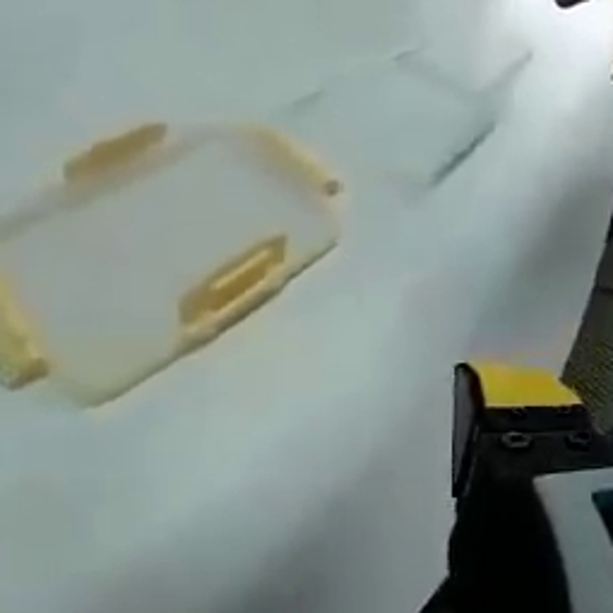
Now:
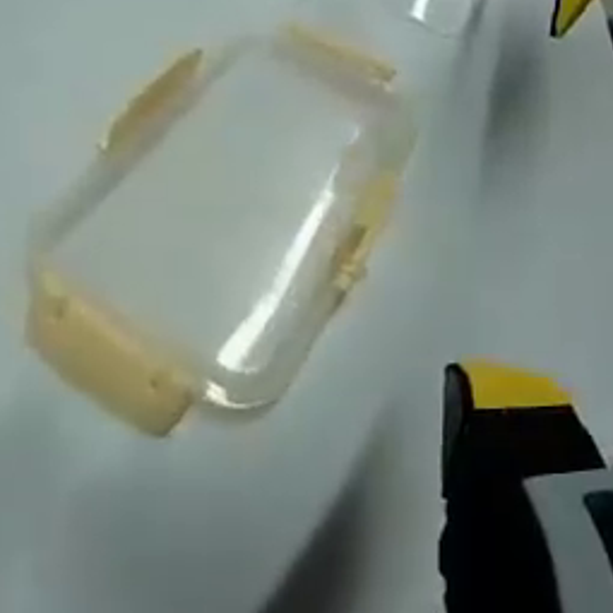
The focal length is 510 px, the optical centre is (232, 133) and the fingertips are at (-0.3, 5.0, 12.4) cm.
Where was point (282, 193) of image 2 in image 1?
[187, 257]
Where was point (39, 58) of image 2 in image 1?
[55, 102]
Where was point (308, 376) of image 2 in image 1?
[148, 392]
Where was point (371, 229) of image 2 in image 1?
[236, 303]
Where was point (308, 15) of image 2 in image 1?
[289, 123]
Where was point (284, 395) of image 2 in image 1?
[122, 397]
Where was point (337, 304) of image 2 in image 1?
[190, 348]
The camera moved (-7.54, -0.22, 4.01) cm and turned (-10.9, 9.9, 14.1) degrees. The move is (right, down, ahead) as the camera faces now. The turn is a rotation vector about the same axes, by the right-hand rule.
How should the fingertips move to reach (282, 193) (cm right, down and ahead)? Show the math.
In image 1: (187, 257)
Lens distortion: small
With the camera's turn undone = (187, 257) rotated by (10.9, -9.9, -14.1) degrees = (119, 178)
Shift in x = 119 - 282 = -163 px
Pixels from centre = 119 - 232 = -113 px
Depth = (focal length · move right - pixels from centre · move ahead) / shift = (510 · (-7.54) - (-113) · 4.01) / (-163) = (-3845.4 - (-453.13)) / (-163) = -3392.27 / (-163) = 20.8 cm
Right of the camera = (x - centre x) · depth / focal length = (282 - 232) · 20.8 / 510 = 2.0 cm
Down from the camera = (y - centre y) · depth / focal length = (193 - 133) · 20.8 / 510 = 2.4 cm
Offset = (right, down, depth) - fingertips = (2.0, 2.4, 20.8) - (-0.3, 5.0, 12.4) = (2.3, -2.6, 8.4) cm
Between the fingers? no
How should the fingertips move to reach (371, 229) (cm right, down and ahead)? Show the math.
In image 1: (236, 303)
Lens distortion: small
With the camera's turn undone = (236, 303) rotated by (10.9, -9.9, -14.1) degrees = (178, 207)
Shift in x = 178 - 371 = -193 px
Pixels from centre = 178 - 232 = -54 px
Depth = (focal length · move right - pixels from centre · move ahead) / shift = (510 · (-7.54) - (-54) · 4.01) / (-193) = (-3845.4 - (-216.54)) / (-193) = -3628.86 / (-193) = 18.8 cm
Right of the camera ≈ 5.3 cm
Down from the camera ≈ 3.7 cm
Offset = (right, down, depth) - fingertips = (5.3, 3.7, 18.8) - (-0.3, 5.0, 12.4) = (5.6, -1.3, 6.4) cm
Between the fingers? no
